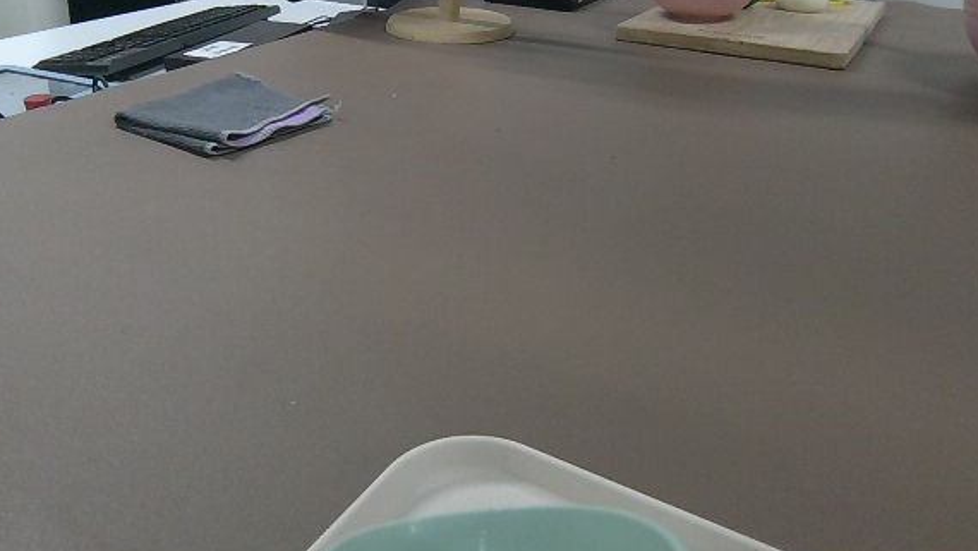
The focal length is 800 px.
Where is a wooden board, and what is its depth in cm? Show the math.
Position in the image: (826, 38)
Edge pixels: (634, 41), (869, 33)
Span in the image = sqrt((869 - 634)**2 + (41 - 33)**2) = 235 px
Real span ~ 24.5 cm
Depth = focal length * real span / span in the image = 800 * 24.5 / 235 = 83.4 cm
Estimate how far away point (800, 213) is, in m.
0.48
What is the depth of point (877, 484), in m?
0.28
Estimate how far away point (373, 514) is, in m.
0.25
